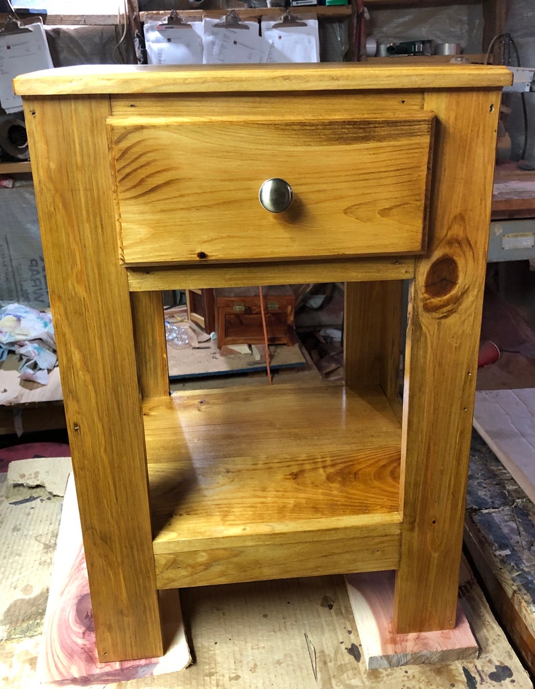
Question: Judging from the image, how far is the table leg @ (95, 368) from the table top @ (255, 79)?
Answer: 0.32 m

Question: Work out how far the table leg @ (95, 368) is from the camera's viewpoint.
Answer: 0.95 m

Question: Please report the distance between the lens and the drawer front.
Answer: 0.88 m

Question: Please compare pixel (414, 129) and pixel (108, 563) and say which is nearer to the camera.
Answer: pixel (414, 129)

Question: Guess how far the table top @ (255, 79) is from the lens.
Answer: 0.87 m

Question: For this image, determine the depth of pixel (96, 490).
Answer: 0.99 m

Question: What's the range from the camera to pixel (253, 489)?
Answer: 1.13 m

